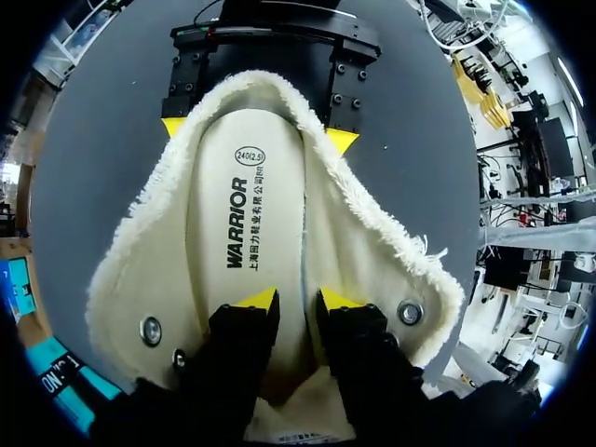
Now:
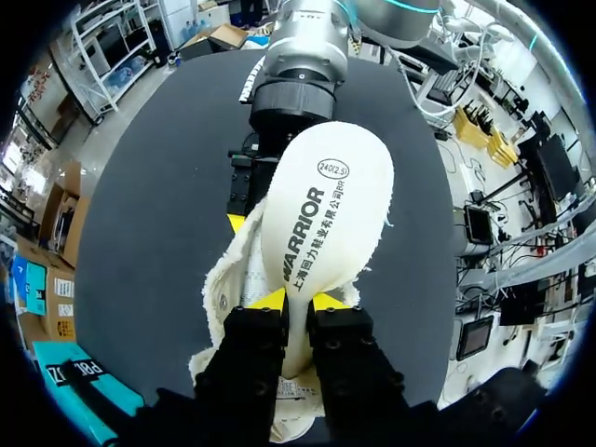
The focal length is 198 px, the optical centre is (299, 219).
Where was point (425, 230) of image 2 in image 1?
[452, 164]
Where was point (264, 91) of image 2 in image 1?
out of view
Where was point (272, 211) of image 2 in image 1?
moved
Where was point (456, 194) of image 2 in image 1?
hidden
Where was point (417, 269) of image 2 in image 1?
[445, 213]
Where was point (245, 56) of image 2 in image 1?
out of view
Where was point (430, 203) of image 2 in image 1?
[455, 133]
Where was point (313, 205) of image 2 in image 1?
moved
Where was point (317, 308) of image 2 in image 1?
on the gripper
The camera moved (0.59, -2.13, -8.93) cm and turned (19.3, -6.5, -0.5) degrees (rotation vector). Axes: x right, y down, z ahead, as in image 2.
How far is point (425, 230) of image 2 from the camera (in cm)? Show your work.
In image 1: (452, 164)
Lens distortion: too large to triangulate
Depth ≈ 24.4 cm
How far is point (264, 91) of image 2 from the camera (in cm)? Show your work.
In image 1: out of view, so can't triangulate
Depth ≈ 12.2 cm
